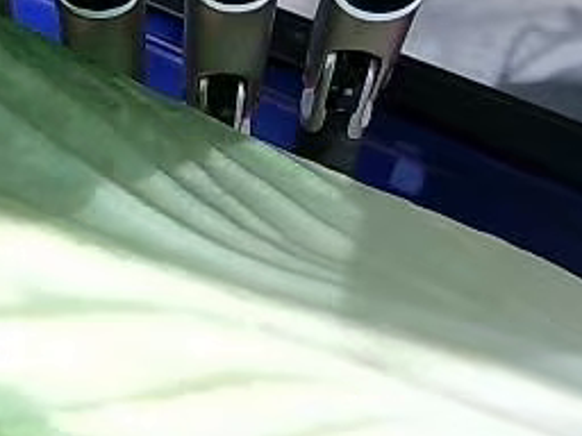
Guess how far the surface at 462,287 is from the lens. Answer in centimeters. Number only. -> 9.9
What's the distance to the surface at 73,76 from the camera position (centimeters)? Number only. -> 9.5
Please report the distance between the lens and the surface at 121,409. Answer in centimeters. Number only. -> 8.3
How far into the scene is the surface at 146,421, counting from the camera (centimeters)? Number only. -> 8.4
